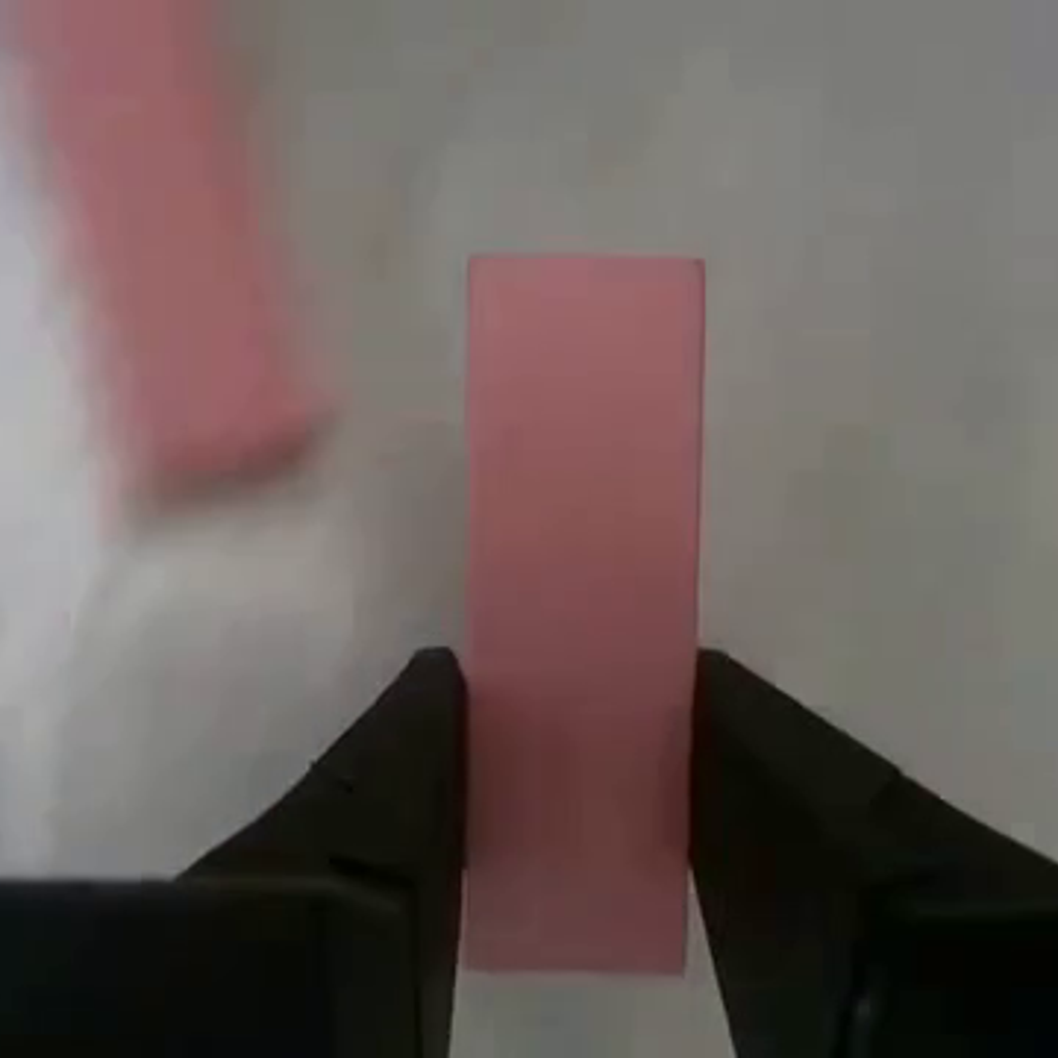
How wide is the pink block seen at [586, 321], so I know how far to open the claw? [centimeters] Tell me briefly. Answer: Measured across, the pink block seen at [586, 321] comes to 2.2 cm.
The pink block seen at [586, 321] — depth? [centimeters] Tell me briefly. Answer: The distance between the lens and the pink block seen at [586, 321] is 9.2 cm.
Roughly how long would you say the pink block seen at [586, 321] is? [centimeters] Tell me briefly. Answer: Measured end to end, the pink block seen at [586, 321] is approximately 6.9 cm.
